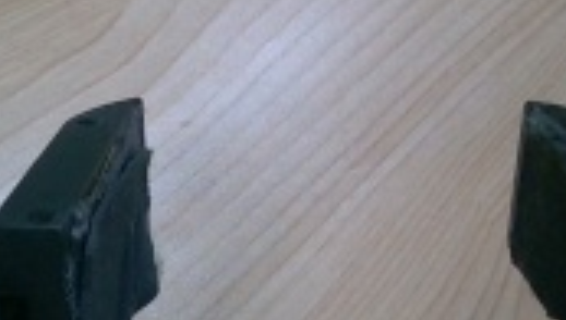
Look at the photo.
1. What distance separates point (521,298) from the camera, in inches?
7.0 in
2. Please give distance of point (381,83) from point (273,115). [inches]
1.3 in
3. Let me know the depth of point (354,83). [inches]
7.7 in
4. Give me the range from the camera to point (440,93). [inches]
7.9 in
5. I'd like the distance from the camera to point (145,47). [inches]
7.1 in
